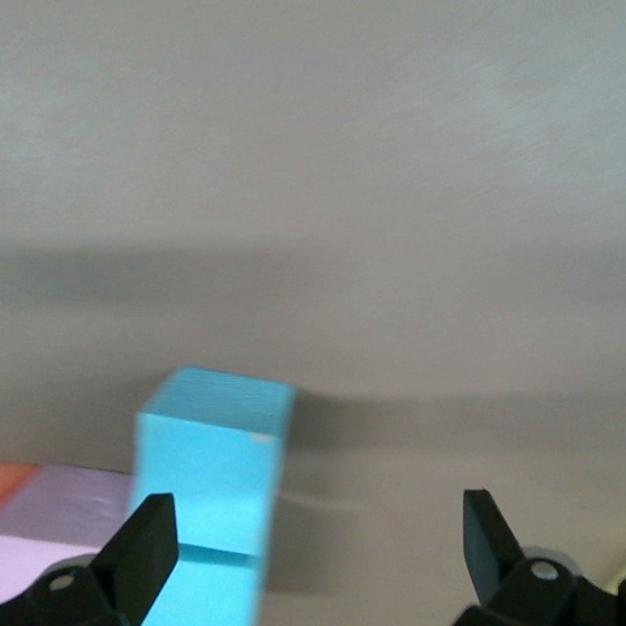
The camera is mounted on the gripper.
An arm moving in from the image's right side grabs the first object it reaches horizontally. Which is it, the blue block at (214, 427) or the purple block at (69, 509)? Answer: the blue block
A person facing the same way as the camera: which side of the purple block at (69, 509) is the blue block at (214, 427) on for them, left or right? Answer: right
